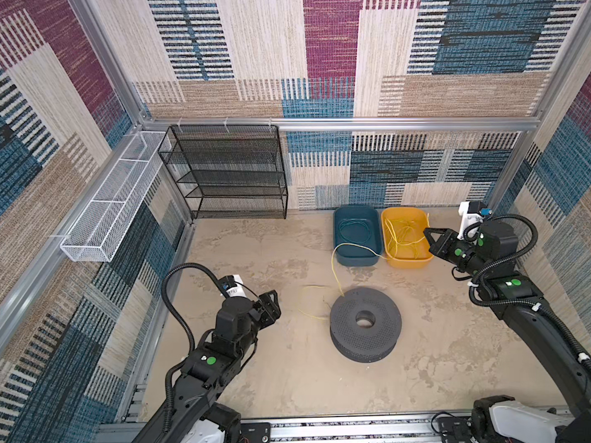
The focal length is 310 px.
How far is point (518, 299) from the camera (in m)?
0.538
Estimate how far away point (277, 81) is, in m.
0.885
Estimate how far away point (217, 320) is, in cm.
57.4
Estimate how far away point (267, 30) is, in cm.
78.5
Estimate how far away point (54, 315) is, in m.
0.649
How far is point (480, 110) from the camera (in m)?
0.978
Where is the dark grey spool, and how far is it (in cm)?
(366, 323), 92.6 cm
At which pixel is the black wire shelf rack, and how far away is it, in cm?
(219, 171), 112.2 cm
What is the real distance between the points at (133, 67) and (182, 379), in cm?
82.1
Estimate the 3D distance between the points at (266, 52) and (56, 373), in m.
0.883
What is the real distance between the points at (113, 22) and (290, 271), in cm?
80.1
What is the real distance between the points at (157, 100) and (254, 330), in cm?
73.4
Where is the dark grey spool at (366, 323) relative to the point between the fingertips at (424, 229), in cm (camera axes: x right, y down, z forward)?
-13.0, 27.0, 14.0
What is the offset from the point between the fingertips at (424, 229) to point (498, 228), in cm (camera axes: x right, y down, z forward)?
8.0, 0.4, -19.1
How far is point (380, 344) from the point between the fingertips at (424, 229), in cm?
31.9
